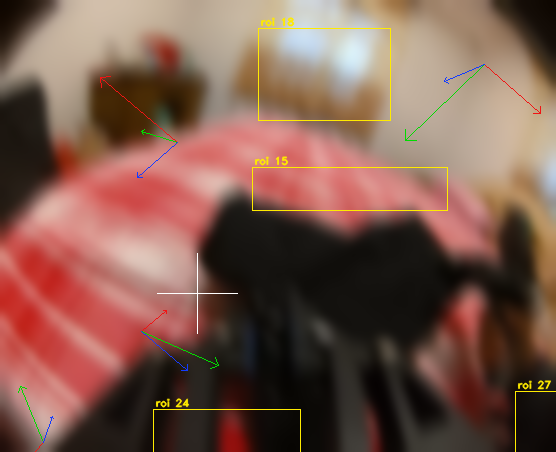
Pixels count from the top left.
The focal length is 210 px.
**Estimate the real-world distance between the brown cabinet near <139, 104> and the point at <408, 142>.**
2573 millimetres.

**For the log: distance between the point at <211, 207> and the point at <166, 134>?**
1950 millimetres.

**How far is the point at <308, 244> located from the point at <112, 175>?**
257 millimetres.

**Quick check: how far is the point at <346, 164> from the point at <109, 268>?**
773 millimetres.

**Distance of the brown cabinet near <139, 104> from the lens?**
1077 millimetres.

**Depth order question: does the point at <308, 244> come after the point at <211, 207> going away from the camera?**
No.

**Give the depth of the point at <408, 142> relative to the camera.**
1824 millimetres.

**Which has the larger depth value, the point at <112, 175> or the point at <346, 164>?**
The point at <346, 164>.

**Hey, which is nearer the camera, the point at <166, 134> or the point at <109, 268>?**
The point at <109, 268>.

